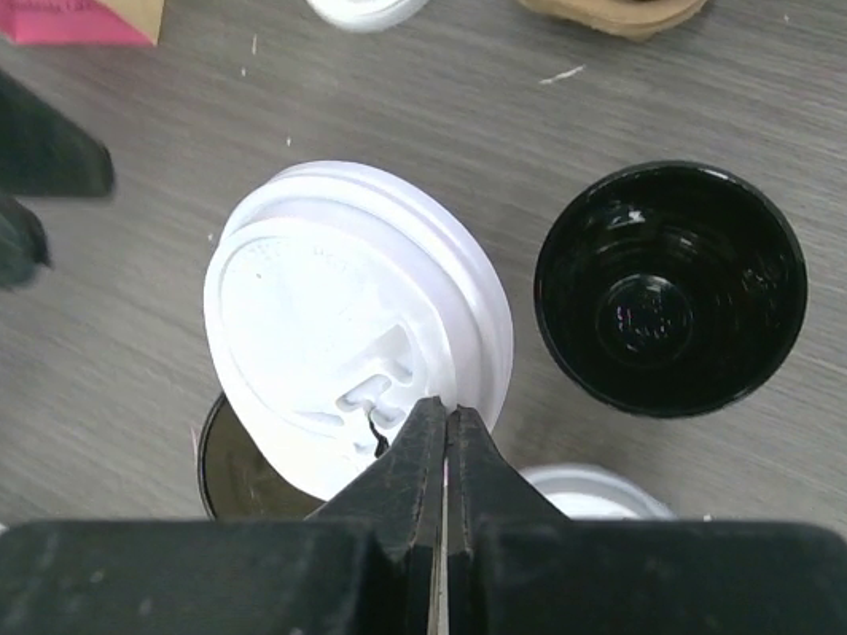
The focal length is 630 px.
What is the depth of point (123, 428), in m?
0.371
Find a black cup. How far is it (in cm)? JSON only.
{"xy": [672, 287], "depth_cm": 29.7}
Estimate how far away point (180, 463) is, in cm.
36.1
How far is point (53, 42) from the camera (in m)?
0.401
